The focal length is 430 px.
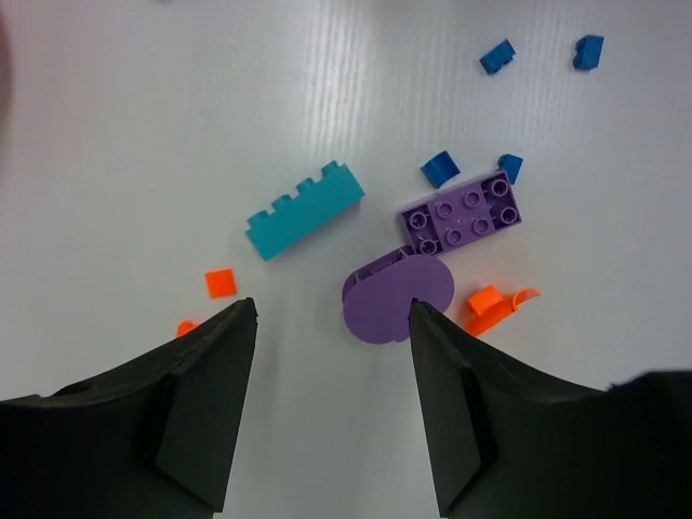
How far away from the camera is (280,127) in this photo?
0.786 ft

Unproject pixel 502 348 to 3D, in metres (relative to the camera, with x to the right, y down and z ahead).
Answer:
(0.097, 0.057, 0.270)

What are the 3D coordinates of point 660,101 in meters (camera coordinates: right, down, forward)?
(0.181, -0.093, 0.245)

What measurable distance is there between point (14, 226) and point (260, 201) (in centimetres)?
14.3

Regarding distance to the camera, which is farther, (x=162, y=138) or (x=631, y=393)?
(x=162, y=138)

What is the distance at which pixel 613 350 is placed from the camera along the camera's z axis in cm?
27.3

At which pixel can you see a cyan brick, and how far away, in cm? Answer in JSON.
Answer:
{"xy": [305, 210], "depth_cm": 21.9}

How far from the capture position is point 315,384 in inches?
10.60

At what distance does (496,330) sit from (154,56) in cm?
25.7

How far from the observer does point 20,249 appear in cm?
24.6

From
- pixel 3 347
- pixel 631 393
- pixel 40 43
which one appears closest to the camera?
pixel 631 393

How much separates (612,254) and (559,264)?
0.111 feet

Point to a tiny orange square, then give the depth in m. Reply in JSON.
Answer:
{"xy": [221, 283], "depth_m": 0.254}

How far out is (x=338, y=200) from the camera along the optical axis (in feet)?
0.717

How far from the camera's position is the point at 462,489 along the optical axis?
8.5 centimetres

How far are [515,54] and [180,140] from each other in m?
0.195

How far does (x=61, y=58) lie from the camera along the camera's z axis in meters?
0.228

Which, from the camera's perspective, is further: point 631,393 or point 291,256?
point 291,256

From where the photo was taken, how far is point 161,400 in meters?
0.078

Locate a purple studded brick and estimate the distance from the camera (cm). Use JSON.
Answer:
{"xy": [463, 213], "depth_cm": 23.4}
